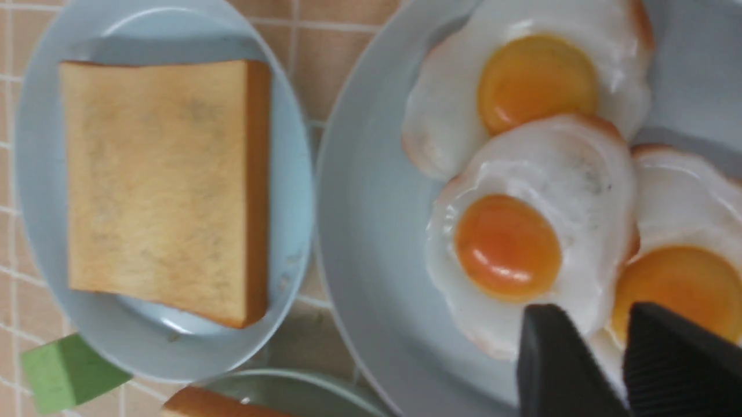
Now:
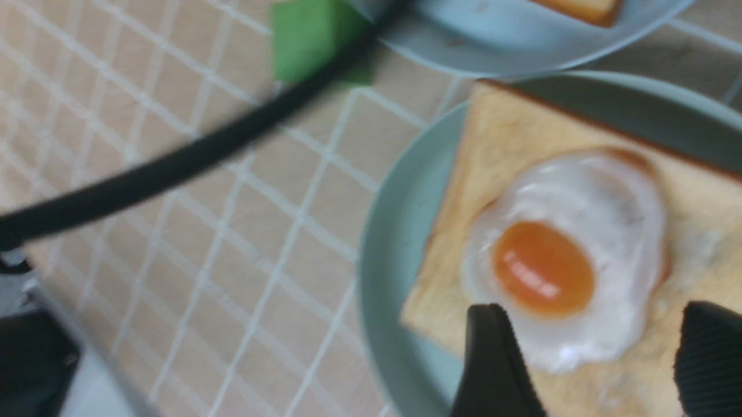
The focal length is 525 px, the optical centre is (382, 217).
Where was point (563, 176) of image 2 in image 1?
out of view
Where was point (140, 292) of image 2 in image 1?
out of view
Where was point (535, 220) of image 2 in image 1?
out of view
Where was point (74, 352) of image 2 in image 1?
out of view
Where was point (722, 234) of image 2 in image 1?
out of view
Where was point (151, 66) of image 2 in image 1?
out of view
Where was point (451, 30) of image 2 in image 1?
[168, 329]
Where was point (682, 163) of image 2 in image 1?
out of view
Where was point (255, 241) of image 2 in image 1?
out of view
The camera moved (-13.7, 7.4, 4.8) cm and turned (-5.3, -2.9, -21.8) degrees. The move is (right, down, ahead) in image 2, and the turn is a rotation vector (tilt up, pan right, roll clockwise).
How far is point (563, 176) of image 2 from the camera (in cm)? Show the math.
In image 1: out of view, so can't triangulate
Estimated depth ≈ 18.2 cm
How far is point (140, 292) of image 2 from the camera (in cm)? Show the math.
In image 1: out of view, so can't triangulate
Estimated depth ≈ 37.1 cm
